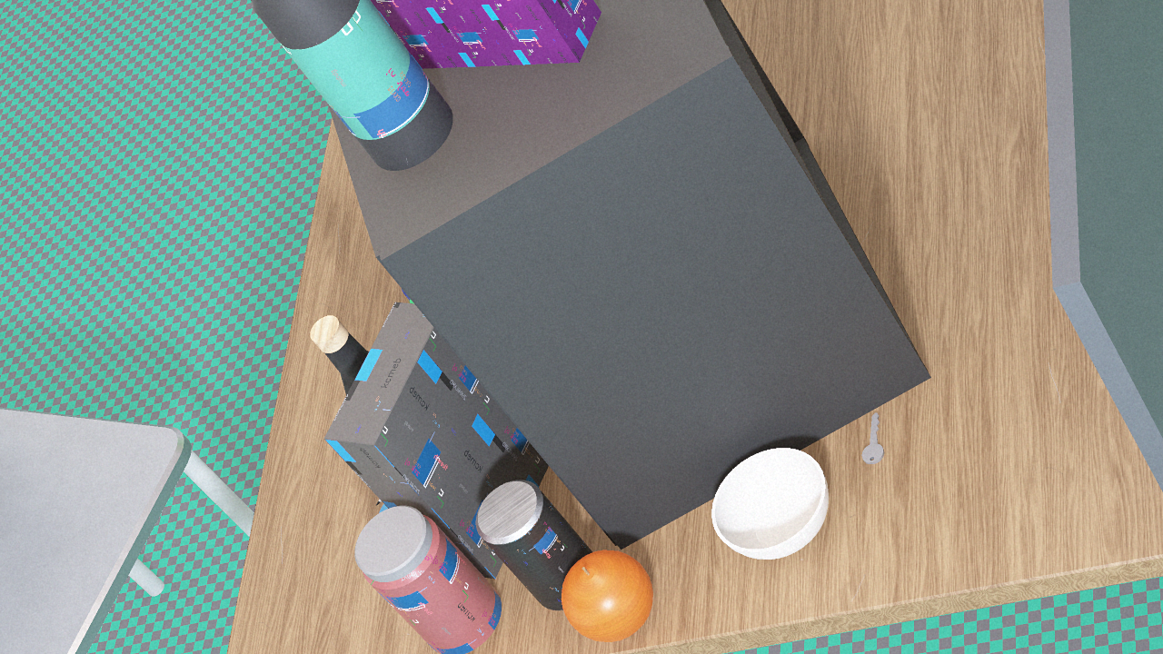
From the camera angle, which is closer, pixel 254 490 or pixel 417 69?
pixel 417 69

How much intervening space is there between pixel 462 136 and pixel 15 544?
1576 mm

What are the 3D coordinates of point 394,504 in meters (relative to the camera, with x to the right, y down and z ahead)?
(-0.167, 0.159, 2.325)

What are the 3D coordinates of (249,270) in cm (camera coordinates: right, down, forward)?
(-55.2, -9.4, 431.4)

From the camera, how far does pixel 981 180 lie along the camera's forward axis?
7.883 feet

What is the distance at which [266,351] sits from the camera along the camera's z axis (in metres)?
4.171

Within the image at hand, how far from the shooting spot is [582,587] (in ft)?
7.319

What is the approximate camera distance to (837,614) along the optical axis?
86.01 inches

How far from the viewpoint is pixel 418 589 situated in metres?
2.263

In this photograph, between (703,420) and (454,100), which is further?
(703,420)

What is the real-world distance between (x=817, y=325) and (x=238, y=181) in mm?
2410

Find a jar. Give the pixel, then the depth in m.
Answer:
[428,580], 2.262 m

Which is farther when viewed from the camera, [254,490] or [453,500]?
[254,490]

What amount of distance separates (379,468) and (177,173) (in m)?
2.393

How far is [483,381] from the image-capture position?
2151mm

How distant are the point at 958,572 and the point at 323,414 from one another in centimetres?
74.9

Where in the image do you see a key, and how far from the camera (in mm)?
(873, 446), 2269 mm

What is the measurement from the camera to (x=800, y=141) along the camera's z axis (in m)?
2.522

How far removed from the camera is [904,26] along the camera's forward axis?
2573 millimetres
